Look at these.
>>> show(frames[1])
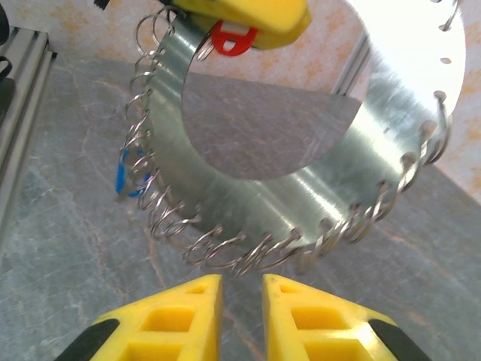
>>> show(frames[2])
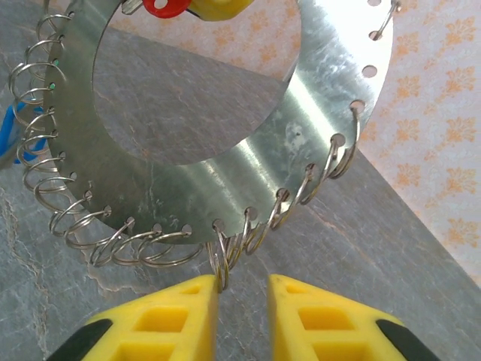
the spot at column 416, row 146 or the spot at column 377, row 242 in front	spot at column 377, row 242
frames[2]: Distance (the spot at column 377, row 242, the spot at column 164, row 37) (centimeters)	59.6
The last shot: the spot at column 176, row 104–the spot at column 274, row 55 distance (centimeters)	45.9
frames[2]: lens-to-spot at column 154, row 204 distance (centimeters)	11.1
